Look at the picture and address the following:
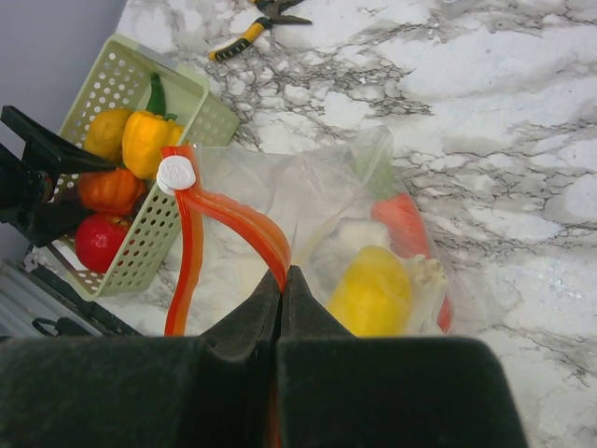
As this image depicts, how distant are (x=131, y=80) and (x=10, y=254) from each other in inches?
15.52

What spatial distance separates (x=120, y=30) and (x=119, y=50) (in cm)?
15.4

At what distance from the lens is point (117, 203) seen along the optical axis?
0.46 meters

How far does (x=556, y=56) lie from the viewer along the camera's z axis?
13.56 inches

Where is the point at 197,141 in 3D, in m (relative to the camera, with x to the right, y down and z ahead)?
(-0.120, -0.098, 0.422)

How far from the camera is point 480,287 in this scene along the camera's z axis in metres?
0.34

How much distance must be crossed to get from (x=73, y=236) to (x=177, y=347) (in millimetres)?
560

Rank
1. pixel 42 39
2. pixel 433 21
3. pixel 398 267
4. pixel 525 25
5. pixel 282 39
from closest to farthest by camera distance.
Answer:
pixel 398 267 < pixel 525 25 < pixel 433 21 < pixel 282 39 < pixel 42 39

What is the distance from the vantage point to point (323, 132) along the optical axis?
0.43 metres

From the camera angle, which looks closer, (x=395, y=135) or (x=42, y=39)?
(x=395, y=135)

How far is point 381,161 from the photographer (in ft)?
1.27

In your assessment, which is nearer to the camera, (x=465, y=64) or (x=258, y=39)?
(x=465, y=64)

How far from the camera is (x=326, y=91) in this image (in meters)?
0.44

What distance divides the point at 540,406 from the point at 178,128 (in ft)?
1.59

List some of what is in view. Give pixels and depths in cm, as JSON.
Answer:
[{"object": "red-orange zipper", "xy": [234, 219], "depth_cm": 13.0}, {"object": "yellow lemon", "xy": [372, 288], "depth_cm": 26.0}, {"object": "white slider", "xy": [174, 175], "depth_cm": 14.7}, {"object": "orange carrot", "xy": [403, 222], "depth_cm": 34.3}]

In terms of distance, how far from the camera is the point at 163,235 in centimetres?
46.5

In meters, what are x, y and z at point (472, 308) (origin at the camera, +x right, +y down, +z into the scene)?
(0.161, 0.077, 0.341)

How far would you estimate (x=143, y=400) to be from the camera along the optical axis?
3.0 centimetres
